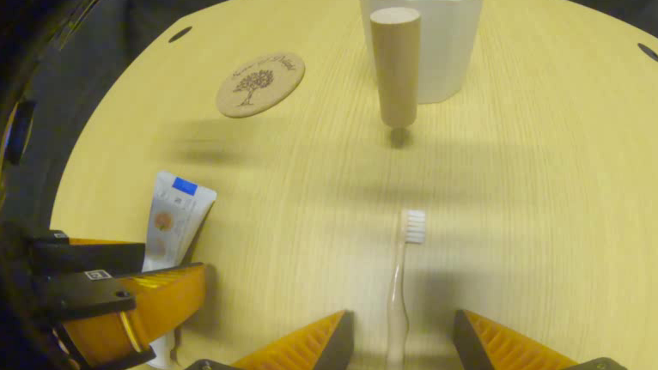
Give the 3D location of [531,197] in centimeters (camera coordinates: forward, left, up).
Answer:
(13.6, -12.3, -0.8)

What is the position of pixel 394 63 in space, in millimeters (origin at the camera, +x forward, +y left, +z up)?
(115, -27, 65)

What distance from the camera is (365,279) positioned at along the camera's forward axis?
0.479 ft

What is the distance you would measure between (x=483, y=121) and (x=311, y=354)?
7.54 inches

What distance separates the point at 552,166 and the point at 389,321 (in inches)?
6.16

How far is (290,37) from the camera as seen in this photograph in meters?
0.27

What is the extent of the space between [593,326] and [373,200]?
0.18 meters

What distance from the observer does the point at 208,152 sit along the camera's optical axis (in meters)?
0.22

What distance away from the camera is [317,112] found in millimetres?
204

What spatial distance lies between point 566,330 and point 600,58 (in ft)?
1.06

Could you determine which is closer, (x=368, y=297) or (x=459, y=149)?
(x=368, y=297)

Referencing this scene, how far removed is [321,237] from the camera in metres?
0.16

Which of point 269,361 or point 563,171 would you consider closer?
point 269,361

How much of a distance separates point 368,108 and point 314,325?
0.17 meters

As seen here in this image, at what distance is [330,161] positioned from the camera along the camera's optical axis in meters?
0.18

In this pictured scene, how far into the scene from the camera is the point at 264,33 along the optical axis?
288 millimetres

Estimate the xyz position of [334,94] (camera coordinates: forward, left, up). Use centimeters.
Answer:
(20.9, -0.1, 8.2)

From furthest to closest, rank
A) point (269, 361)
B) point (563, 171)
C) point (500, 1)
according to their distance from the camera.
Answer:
point (500, 1), point (563, 171), point (269, 361)

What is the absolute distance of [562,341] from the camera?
3.64 inches

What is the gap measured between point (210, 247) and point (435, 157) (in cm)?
17.0

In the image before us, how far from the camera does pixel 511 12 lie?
0.722 feet

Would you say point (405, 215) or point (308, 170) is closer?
point (405, 215)

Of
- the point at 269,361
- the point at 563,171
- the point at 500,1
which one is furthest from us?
the point at 500,1
